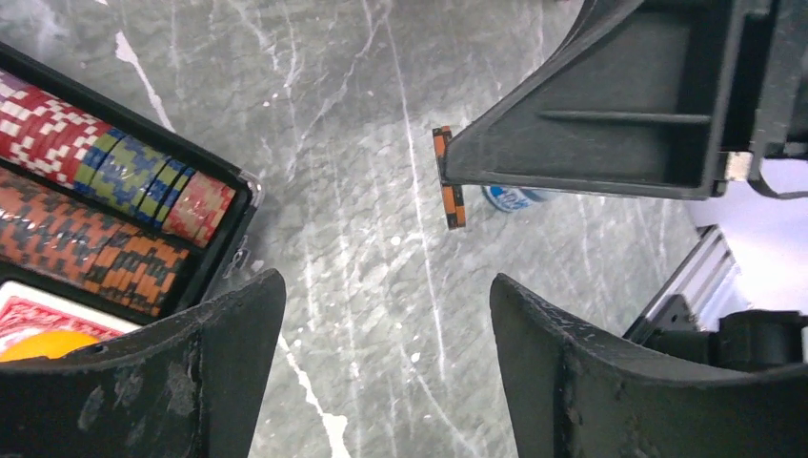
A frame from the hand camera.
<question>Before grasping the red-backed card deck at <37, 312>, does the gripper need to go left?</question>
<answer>Yes</answer>
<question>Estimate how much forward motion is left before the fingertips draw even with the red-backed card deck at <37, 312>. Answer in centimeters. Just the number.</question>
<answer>1.2</answer>
